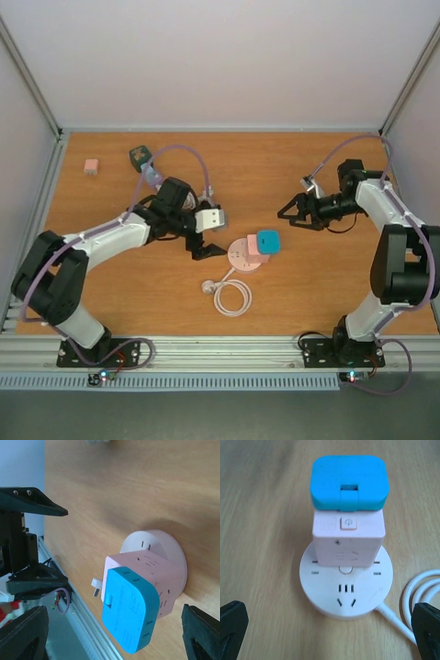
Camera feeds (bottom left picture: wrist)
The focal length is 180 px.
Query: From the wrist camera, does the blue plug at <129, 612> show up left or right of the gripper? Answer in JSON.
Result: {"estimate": "right"}
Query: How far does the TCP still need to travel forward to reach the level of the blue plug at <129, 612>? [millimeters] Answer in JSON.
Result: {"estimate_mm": 41}
